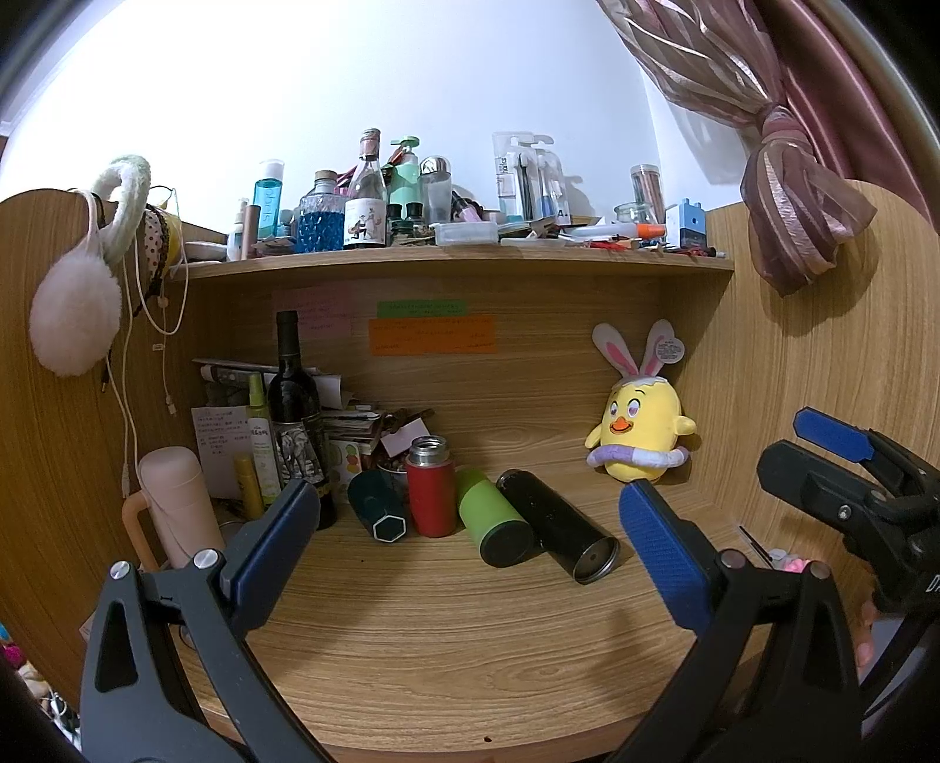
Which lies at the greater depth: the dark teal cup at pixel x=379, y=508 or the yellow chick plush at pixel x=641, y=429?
The yellow chick plush lies farther out.
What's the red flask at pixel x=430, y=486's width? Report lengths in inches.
I'd say 2.4 in.
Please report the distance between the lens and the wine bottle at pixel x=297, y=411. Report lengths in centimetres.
Approximately 41.1 cm.
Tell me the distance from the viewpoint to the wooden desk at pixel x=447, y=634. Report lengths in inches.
Roughly 10.9 in from the viewpoint.
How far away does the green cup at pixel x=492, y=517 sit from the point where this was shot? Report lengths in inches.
Roughly 15.2 in.
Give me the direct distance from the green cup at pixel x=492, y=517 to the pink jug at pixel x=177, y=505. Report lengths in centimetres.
Straight line: 35.5 cm.
